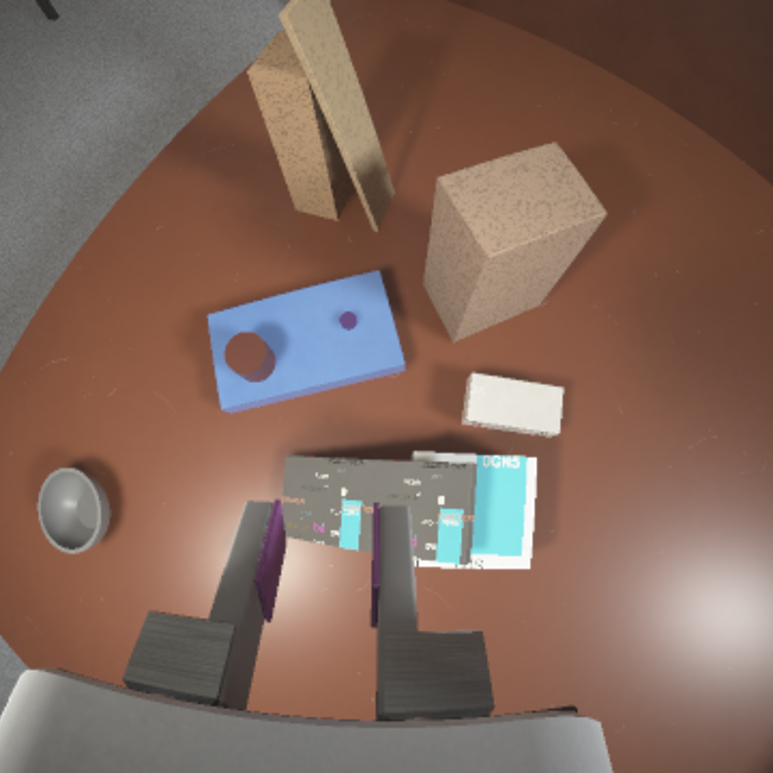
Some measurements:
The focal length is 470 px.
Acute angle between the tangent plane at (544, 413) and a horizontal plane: 0°
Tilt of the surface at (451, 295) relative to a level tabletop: 90°
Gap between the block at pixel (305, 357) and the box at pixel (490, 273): 3.9 centimetres
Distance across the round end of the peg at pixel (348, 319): 1.5 centimetres
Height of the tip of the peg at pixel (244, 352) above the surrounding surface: 3.4 centimetres
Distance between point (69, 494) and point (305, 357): 28.7 centimetres
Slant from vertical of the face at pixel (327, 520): 61°
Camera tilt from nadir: 12°
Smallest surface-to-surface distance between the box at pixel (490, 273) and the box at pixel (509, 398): 3.7 centimetres
